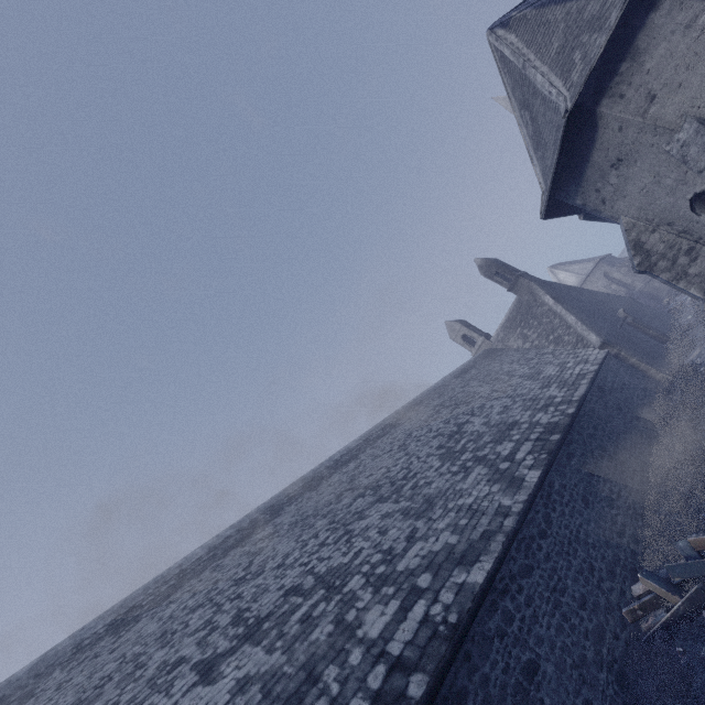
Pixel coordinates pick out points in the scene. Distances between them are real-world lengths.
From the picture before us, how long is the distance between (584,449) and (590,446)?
1.38ft

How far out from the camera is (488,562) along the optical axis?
6715mm

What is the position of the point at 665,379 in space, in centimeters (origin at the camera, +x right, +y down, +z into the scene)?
(1388, 120, 1562)

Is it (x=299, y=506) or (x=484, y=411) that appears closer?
(x=299, y=506)

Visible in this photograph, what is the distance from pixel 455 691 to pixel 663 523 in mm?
6807

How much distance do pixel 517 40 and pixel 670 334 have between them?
19.8m

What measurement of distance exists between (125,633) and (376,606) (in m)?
6.75

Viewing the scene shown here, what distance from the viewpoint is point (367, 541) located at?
884 centimetres

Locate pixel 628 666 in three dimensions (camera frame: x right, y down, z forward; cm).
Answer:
(459, 523, 586)

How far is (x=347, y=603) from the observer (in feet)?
22.9

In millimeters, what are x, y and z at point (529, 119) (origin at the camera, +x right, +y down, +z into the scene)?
(5435, -7162, 10836)

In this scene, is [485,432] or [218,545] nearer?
[218,545]

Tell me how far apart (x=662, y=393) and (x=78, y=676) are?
21.4 m

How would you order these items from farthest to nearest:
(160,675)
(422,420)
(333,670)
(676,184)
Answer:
(422,420) > (676,184) > (160,675) > (333,670)

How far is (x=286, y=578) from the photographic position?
851 centimetres

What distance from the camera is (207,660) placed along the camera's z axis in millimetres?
6809

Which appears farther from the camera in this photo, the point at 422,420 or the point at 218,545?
the point at 422,420

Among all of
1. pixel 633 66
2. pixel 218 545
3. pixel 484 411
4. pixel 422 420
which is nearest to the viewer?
pixel 633 66

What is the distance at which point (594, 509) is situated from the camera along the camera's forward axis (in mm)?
8781

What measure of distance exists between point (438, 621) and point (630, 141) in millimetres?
11232

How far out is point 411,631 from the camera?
5.86 meters

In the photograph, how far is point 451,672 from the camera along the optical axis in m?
5.30

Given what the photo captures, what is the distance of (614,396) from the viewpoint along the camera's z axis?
46.0 feet
